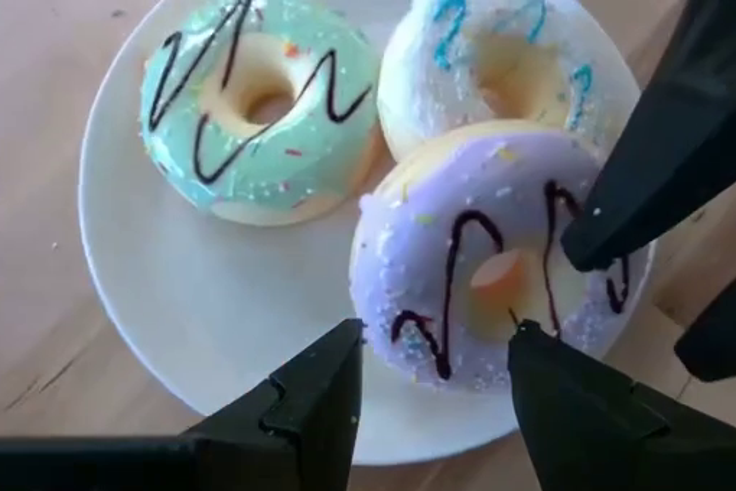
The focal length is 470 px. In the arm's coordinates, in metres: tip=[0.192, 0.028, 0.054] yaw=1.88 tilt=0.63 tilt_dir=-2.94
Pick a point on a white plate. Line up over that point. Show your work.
White plate: pixel (195, 332)
Where the gripper would land: (435, 352)
Error right in the image ≈ -0.077 m
Error up in the image ≈ 0.010 m
Image right, in the arm's axes = (cos(yaw), sin(yaw)) = (cos(1.88), sin(1.88)) = (-0.304, 0.953)
Image up, in the arm's axes = (-sin(yaw), cos(yaw)) = (-0.953, -0.304)
Move = error right × image right + error up × image up = -0.077 × (-0.304, 0.953) + 0.010 × (-0.953, -0.304) = (0.014, -0.076) m
Target = tip + move = (0.192, 0.028) + (0.014, -0.076) = (0.206, -0.048) m
Length of the move = √(0.014² + (-0.076)²) = 0.077 m
Already lined up (within 0.02 m)? 0.077 ≥ 0.02, so no
